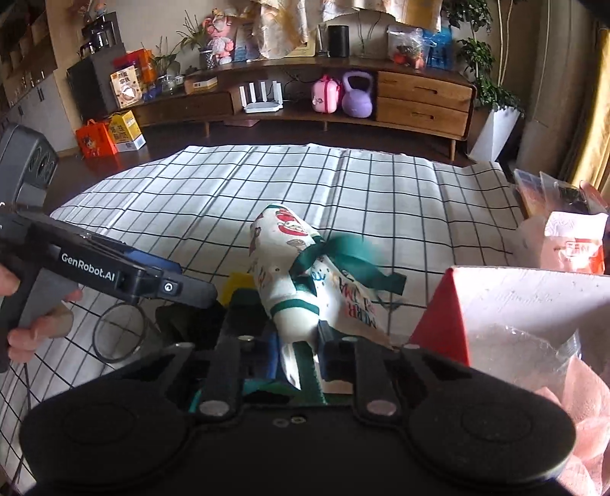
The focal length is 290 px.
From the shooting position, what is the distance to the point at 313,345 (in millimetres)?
123

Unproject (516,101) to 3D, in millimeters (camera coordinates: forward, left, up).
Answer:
(953, -1103, 802)

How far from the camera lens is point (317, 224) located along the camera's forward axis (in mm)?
341

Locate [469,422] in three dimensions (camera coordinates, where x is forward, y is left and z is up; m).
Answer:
(0.049, -0.039, -0.037)

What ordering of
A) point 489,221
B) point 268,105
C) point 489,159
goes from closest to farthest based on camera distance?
point 489,221
point 489,159
point 268,105

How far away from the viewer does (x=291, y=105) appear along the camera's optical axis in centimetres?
152.2

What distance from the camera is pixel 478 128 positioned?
3.758 feet

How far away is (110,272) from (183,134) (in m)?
2.009

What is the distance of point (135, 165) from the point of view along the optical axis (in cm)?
157.8

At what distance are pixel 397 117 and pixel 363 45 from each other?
0.536 meters

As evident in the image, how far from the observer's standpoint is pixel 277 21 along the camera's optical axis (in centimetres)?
117.2

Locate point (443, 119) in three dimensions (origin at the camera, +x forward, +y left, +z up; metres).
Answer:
(1.176, -0.723, 0.703)

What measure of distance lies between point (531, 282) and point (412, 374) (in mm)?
149

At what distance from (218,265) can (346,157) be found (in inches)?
11.00

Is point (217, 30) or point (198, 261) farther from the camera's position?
point (217, 30)

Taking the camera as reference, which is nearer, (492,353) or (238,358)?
(238,358)

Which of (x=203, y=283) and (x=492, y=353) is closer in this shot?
(x=203, y=283)

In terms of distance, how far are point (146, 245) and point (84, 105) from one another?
7.853 ft

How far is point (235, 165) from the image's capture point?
451 mm

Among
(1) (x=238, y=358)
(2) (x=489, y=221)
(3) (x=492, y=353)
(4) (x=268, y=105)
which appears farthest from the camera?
(4) (x=268, y=105)

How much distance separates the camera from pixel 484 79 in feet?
3.177

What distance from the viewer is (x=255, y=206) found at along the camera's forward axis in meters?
0.372

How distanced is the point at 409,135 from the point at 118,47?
90.43 inches
